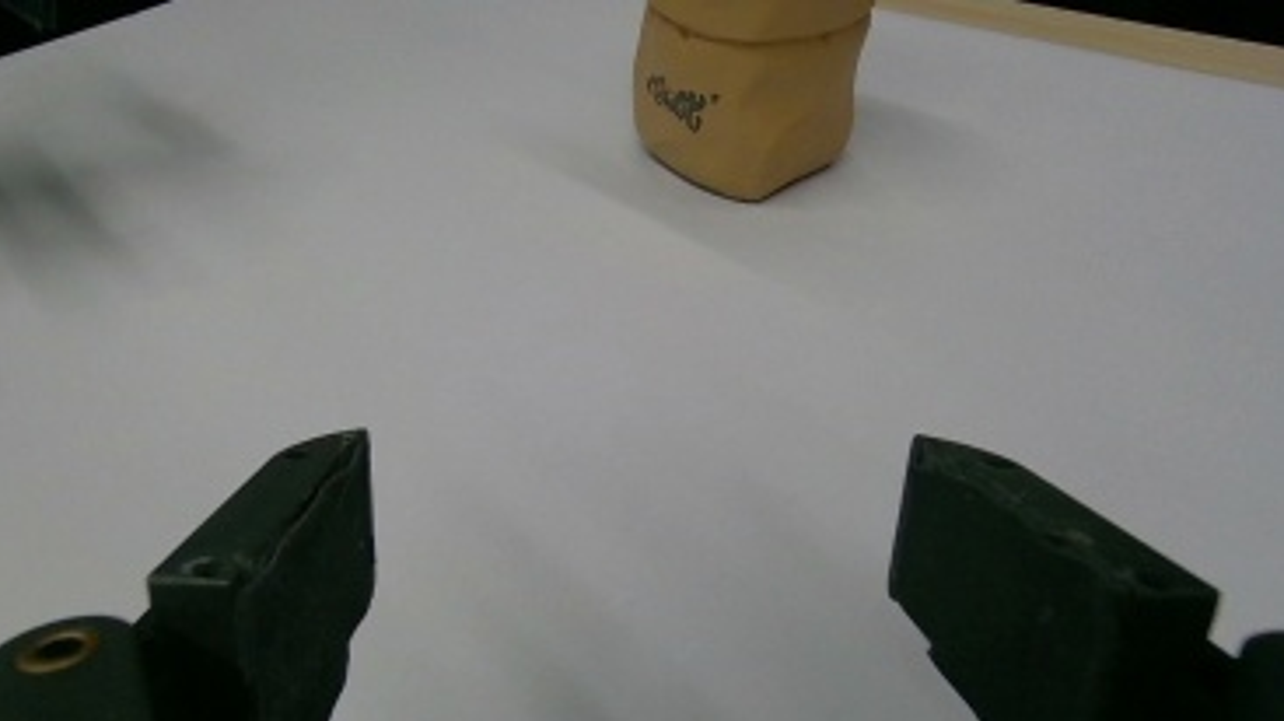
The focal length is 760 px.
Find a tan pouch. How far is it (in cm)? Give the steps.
Position in the image: (743, 106)
Edge pixels: (635, 103), (851, 103)
Size in the image = 851 - 635 = 216 px
Physical size ≈ 7.9 cm
Distance = focal length · physical size / size in the image = 760 · 7.9 / 216 = 27.8 cm
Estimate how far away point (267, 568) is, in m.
0.07
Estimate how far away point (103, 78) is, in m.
0.45
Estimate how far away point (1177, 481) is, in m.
0.18
